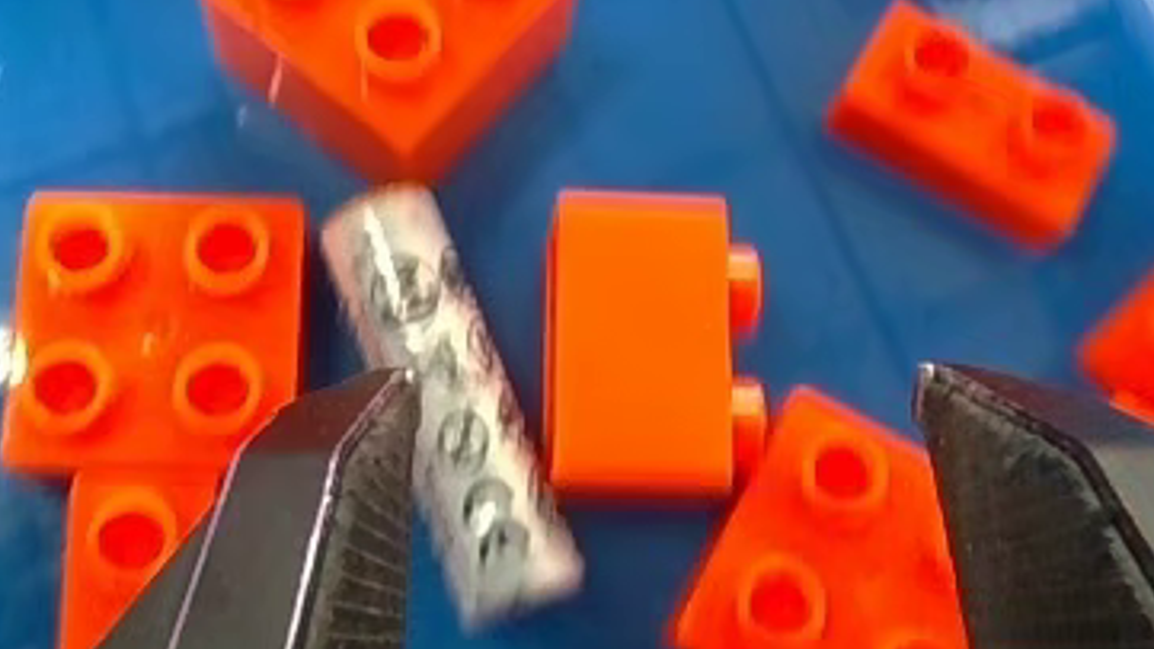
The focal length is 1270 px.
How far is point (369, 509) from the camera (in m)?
0.082
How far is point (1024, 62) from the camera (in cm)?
16.2
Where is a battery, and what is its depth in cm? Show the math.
Location: (500, 532)
Opposite edges: (371, 192), (527, 608)
Size in pixels = sqrt((527 - 371)^2 + (608 - 192)^2) = 444 px
True size: about 4.8 cm
Depth = focal length * true size / size in pixels = 1270 * 4.8 / 444 = 13.7 cm
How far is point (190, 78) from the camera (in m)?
0.154
